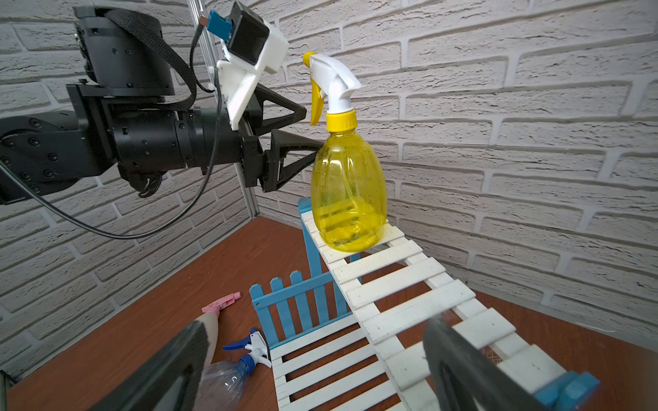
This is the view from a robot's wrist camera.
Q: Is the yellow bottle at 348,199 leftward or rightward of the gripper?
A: Looks like right.
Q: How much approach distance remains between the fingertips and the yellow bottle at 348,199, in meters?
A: That'd be 0.151 m.
